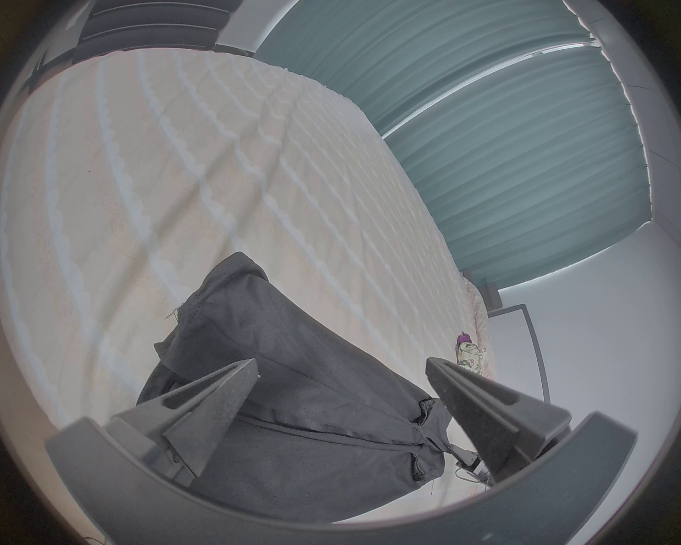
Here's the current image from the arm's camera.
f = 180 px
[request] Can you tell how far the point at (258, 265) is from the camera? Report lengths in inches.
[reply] 6.8 inches
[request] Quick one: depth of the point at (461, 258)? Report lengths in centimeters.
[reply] 158.9 centimeters
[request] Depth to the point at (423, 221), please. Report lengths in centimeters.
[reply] 86.6 centimeters
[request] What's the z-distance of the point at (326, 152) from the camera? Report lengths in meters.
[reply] 0.385 meters
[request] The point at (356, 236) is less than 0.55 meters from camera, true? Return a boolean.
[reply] true
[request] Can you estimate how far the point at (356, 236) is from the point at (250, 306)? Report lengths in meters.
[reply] 0.244 meters
